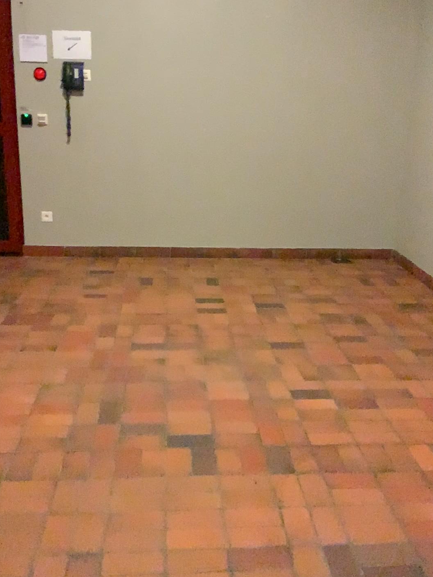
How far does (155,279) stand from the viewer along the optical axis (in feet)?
16.3

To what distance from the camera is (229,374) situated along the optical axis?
11.2ft

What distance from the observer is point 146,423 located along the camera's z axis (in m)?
2.93

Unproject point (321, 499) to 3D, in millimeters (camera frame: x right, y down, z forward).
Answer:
(384, 775, 2428)

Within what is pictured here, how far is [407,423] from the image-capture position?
9.76 ft

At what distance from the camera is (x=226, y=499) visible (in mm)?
2421

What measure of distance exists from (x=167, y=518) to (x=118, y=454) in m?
0.46

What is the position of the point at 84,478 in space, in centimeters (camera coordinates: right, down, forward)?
(-50, 72, 252)

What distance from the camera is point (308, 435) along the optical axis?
113 inches

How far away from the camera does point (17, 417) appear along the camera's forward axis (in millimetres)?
2935

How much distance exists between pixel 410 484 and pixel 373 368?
1069mm

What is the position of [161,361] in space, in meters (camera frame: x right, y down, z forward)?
(-0.30, 0.40, 3.56)

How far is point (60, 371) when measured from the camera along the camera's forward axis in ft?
11.1

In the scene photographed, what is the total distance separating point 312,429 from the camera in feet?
9.55
